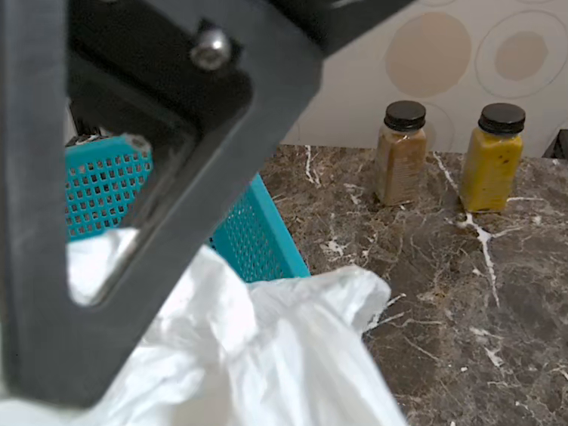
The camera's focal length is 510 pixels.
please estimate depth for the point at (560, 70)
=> 28.4in
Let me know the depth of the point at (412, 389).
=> 17.4in
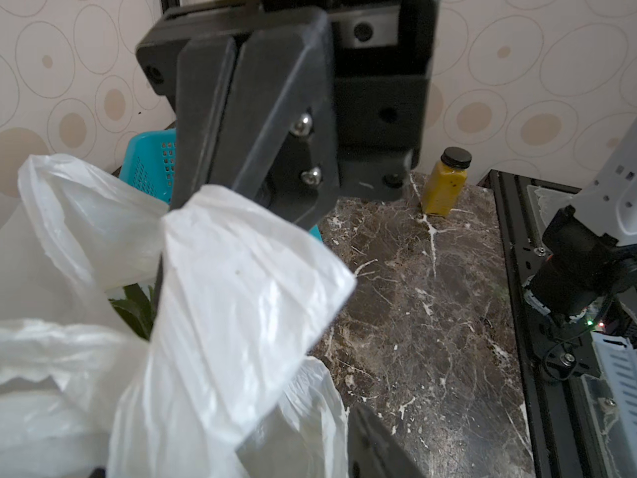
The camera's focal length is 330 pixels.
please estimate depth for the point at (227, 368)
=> 2.0in
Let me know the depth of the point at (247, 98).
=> 3.6in
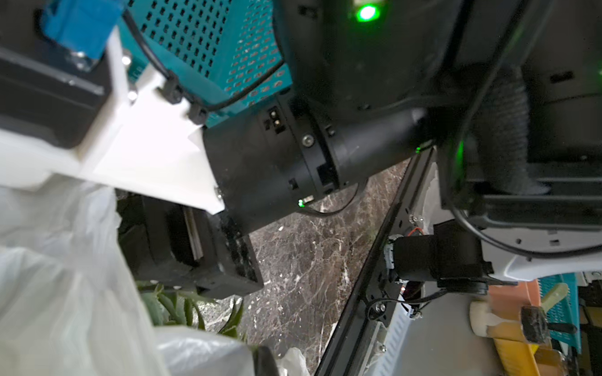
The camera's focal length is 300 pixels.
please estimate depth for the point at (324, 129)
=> 5.2in
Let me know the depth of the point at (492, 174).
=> 5.2in
